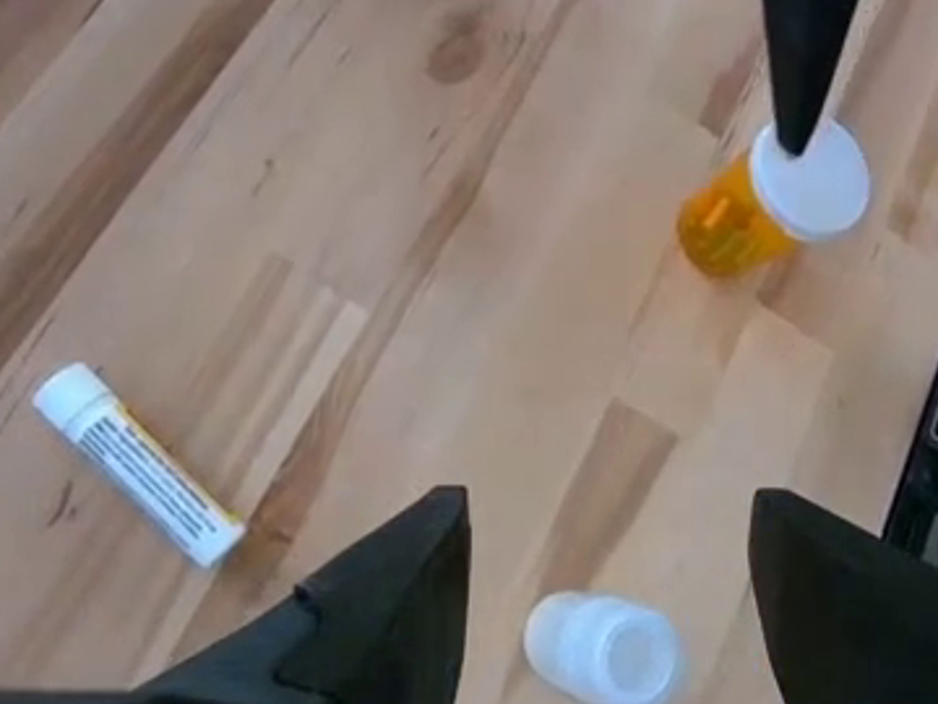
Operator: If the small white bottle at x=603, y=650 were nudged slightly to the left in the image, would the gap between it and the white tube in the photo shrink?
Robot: yes
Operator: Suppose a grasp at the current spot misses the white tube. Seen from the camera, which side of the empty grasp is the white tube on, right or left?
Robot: left
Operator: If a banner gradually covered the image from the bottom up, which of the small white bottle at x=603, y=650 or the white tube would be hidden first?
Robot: the small white bottle
